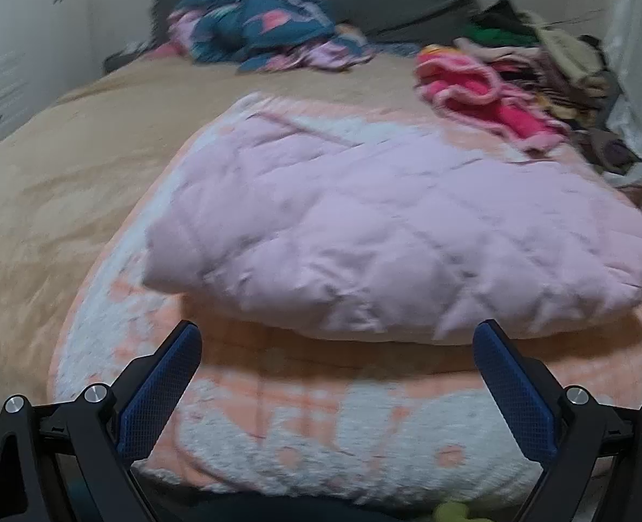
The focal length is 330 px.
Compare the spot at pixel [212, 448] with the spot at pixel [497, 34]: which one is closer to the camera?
The spot at pixel [212, 448].

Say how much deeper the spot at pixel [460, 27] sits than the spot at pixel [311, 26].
55.2cm.

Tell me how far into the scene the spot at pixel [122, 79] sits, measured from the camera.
108.2cm.

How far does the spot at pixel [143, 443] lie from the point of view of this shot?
7.1cm.

